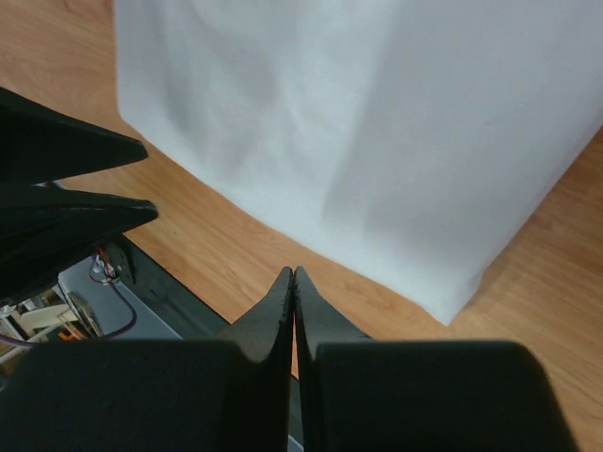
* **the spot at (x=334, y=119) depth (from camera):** 159mm
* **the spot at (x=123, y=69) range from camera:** 235mm
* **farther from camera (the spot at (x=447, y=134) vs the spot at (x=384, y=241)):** The spot at (x=384, y=241)
